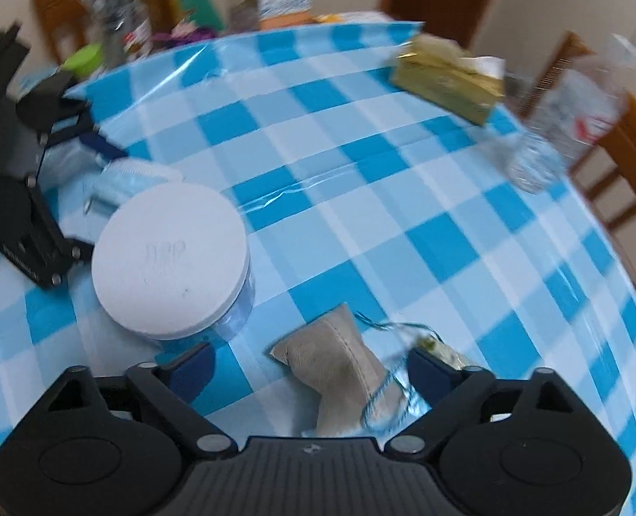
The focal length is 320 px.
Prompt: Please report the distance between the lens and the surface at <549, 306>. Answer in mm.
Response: around 267 millimetres

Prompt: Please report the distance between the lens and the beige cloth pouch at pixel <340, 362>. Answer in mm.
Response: around 199 millimetres

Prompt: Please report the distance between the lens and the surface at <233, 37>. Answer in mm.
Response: around 338 millimetres

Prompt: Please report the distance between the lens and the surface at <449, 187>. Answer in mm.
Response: around 310 millimetres

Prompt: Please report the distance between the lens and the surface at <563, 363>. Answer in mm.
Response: around 242 millimetres

